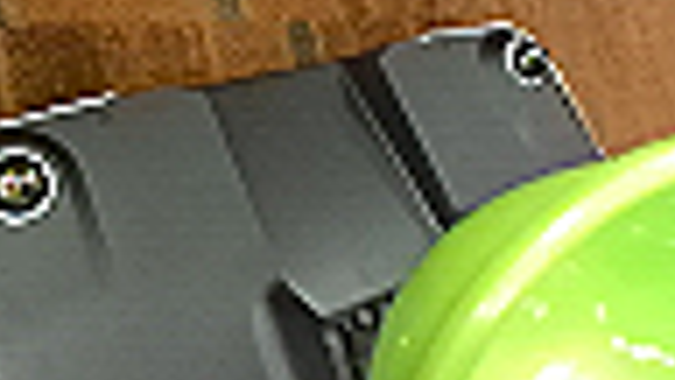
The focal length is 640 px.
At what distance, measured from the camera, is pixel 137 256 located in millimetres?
461

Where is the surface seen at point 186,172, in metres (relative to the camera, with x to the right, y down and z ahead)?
(-0.120, -0.014, 0.493)

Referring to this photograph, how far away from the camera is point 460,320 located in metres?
0.13

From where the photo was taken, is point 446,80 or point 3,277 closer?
point 3,277

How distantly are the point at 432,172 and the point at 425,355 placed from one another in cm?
50.6

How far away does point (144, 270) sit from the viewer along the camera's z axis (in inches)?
18.16

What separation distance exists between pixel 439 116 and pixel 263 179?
0.20m

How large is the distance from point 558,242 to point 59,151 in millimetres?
414

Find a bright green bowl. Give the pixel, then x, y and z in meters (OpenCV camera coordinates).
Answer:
(650,306), at (0.070, 0.026, 0.156)

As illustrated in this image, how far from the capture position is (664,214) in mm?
145

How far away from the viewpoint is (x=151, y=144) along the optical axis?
48.7 cm

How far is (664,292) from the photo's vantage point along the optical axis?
0.508ft

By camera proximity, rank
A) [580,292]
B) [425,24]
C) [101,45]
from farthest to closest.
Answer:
[425,24]
[101,45]
[580,292]

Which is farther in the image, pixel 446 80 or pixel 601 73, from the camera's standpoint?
pixel 601 73

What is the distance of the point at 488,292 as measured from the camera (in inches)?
4.95

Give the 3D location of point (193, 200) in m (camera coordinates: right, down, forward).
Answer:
(-0.113, 0.008, 0.488)

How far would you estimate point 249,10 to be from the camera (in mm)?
904

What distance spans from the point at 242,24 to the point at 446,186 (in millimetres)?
423
